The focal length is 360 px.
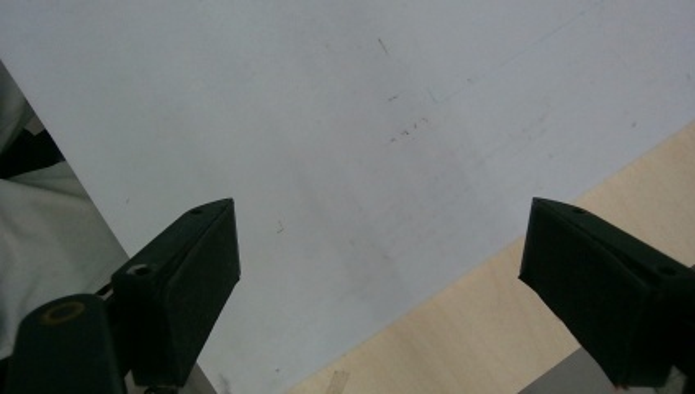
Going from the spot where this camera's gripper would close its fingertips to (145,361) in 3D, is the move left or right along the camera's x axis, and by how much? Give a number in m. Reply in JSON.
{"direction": "left", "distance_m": 0.046}

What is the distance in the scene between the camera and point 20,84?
244 mm

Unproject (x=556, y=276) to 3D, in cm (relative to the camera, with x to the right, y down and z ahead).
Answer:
(4.9, 1.9, 8.3)

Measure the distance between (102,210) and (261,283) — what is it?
4.77 inches

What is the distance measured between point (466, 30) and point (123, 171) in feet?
0.900

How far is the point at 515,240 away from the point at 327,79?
7.78 inches

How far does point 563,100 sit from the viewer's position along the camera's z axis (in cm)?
28.3

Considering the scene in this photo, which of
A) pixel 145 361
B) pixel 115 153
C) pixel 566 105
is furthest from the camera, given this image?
pixel 566 105

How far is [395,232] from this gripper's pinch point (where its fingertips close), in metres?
0.159

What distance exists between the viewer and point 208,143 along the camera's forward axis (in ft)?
0.836

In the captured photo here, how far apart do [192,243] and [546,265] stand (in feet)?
0.269

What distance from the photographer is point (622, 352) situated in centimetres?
6.5

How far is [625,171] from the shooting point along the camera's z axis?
0.981 feet

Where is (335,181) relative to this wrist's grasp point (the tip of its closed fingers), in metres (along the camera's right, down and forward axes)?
(-0.017, -0.018, 0.151)

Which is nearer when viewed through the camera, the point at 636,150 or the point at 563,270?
the point at 563,270

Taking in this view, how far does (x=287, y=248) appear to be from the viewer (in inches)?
10.23

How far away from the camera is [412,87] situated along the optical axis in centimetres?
27.0

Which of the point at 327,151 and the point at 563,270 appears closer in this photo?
the point at 563,270

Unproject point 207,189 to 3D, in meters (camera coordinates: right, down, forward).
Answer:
(-0.100, -0.005, 0.255)

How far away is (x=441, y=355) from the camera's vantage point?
28.7 centimetres

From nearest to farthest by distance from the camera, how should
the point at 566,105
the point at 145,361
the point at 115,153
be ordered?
the point at 145,361 → the point at 115,153 → the point at 566,105

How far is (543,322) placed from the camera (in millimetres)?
296

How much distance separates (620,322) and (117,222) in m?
0.279

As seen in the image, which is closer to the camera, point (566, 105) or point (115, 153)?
point (115, 153)

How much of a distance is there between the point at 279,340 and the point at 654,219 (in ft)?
1.071

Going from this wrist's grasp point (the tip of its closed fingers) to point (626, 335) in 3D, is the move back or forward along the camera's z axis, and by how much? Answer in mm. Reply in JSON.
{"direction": "back", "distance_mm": 49}

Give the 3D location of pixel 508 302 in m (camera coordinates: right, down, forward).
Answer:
(0.134, 0.088, 0.293)
